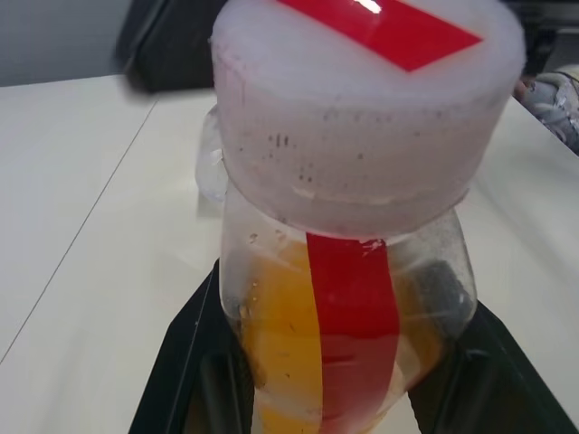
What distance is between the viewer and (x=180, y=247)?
0.829 feet

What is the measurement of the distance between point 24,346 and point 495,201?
1.046 ft

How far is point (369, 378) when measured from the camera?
0.200ft

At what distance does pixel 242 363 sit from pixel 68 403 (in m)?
0.171

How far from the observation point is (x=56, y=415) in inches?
6.85

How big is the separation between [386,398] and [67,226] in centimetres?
30.0

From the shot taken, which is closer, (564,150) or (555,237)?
(555,237)

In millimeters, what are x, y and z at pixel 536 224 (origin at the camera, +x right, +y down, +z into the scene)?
(161, 6, 231)

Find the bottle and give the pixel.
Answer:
(348, 271)

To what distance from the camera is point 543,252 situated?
0.705ft

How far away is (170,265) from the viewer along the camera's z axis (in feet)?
0.792

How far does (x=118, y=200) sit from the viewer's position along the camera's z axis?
30.6cm

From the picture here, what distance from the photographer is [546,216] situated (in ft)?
0.772

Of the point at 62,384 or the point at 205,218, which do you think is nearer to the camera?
the point at 62,384

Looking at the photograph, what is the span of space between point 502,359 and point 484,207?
0.212m

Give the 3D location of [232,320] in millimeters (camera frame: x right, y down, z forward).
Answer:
(-11, 19, 65)

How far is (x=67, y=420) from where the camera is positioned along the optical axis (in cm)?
17.1

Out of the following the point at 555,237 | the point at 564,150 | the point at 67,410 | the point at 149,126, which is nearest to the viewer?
the point at 67,410
